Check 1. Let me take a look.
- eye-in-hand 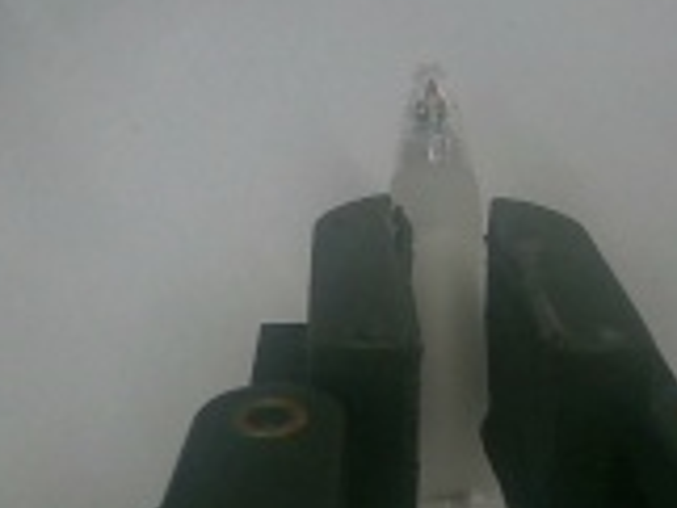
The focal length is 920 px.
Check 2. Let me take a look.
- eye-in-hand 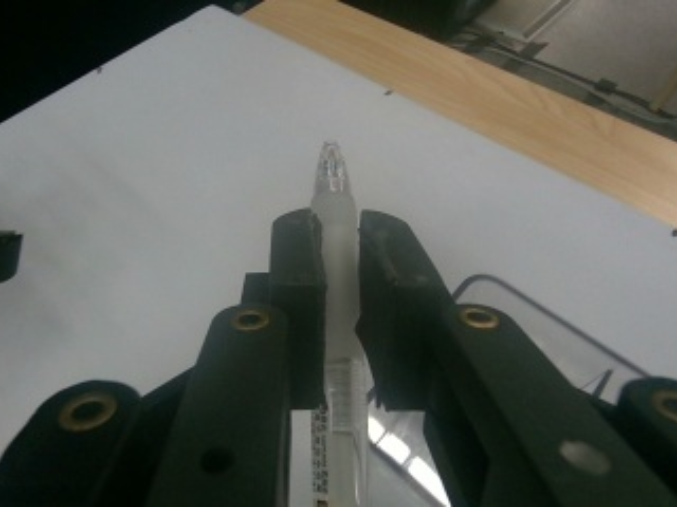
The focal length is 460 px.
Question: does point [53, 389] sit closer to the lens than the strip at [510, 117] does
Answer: yes

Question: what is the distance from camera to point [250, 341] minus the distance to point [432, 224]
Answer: roughly -8.1 inches

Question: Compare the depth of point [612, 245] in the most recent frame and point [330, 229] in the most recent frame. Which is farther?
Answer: point [612, 245] in the most recent frame

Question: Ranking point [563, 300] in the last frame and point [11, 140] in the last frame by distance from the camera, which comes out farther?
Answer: point [11, 140] in the last frame

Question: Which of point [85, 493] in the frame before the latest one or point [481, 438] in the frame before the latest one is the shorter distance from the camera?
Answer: point [481, 438] in the frame before the latest one

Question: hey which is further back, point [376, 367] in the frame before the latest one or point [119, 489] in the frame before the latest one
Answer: point [119, 489] in the frame before the latest one

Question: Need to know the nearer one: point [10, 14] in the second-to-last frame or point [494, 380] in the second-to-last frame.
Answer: point [494, 380] in the second-to-last frame

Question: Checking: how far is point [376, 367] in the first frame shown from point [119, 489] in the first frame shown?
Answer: roughly 2.5 inches

